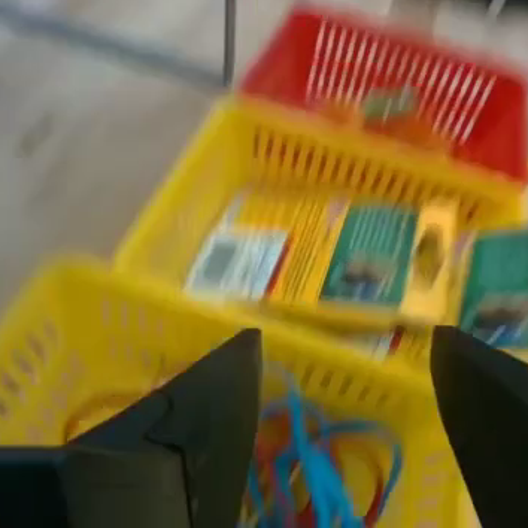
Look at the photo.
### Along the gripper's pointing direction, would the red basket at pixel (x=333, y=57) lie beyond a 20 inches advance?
nope

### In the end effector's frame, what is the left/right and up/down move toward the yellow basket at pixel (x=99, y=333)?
The sideways and vertical offset from the gripper's axis to the yellow basket at pixel (x=99, y=333) is 91 millimeters to the left and 33 millimeters down.

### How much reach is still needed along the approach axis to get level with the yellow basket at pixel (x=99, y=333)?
69 millimeters in the pointing direction.

